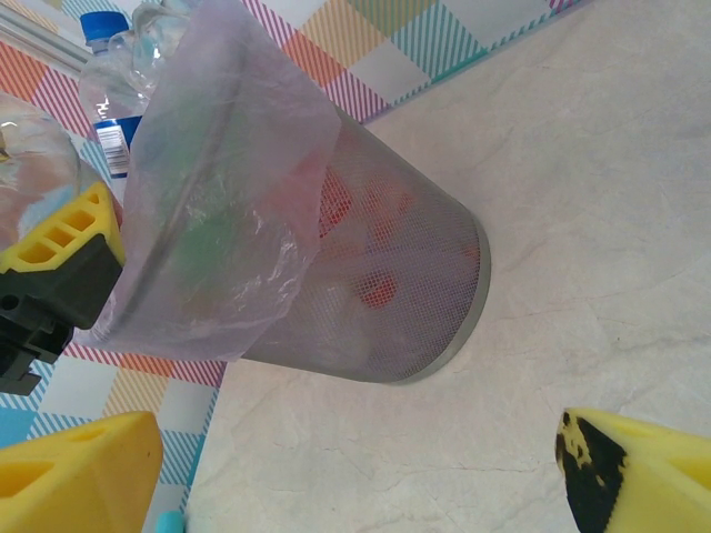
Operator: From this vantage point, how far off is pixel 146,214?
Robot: It's about 22.3 centimetres away.
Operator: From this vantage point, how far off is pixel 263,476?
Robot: It's about 57.0 centimetres away.
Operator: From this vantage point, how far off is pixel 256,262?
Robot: It's about 25.9 centimetres away.
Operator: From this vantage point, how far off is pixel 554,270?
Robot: It's about 35.5 centimetres away.
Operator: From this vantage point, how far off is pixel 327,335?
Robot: It's about 34.1 centimetres away.
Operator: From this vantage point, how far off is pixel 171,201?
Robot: It's about 22.5 centimetres away.
